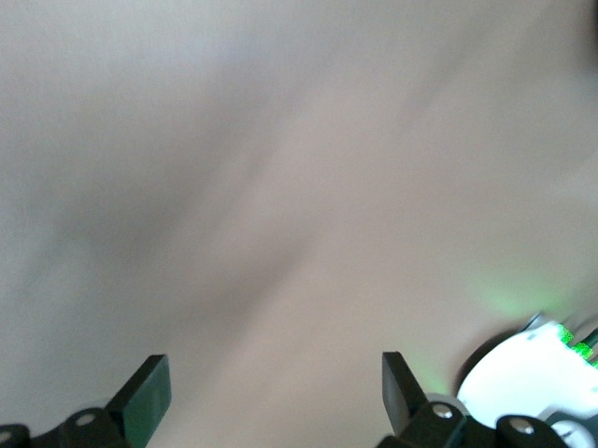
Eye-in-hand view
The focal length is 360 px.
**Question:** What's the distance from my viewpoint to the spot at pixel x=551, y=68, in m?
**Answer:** around 0.293 metres

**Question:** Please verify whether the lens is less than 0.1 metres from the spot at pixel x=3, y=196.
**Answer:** no

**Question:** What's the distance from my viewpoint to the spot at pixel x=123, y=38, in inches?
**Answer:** around 7.2 inches

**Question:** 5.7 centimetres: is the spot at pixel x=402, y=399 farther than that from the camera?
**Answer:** yes

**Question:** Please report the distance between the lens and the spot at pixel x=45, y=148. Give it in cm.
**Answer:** around 19.1 centimetres

